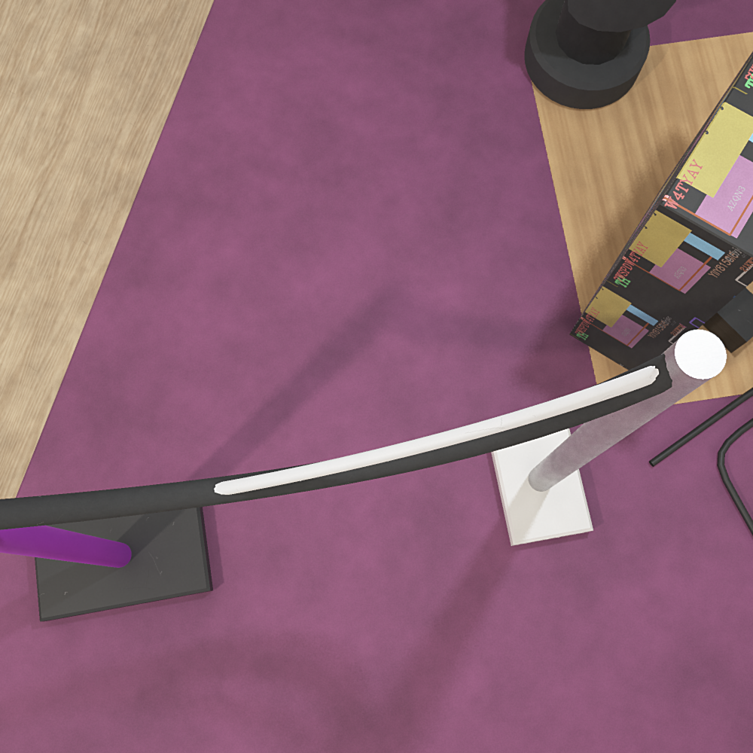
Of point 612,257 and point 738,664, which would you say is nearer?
point 738,664

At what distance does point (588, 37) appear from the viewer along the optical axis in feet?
2.15

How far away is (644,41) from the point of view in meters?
0.69

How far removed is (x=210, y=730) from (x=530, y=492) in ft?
0.89

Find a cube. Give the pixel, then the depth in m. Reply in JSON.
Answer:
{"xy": [733, 321], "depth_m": 0.638}

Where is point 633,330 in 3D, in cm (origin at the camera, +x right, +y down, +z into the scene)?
(17.2, -3.1, 59.4)

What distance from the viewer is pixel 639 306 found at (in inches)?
21.98

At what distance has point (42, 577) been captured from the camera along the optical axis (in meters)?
0.61

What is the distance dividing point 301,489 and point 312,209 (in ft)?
1.08

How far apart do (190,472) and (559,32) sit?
435 millimetres

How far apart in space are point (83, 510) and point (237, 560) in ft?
0.84

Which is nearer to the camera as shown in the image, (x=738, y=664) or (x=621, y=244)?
(x=738, y=664)

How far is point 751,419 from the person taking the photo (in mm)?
651

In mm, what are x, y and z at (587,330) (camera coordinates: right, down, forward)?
(152, -33, 640)

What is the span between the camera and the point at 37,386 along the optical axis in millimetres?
1510

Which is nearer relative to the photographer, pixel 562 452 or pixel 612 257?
pixel 562 452

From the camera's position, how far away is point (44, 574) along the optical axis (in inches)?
24.12

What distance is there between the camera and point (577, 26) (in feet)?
2.13
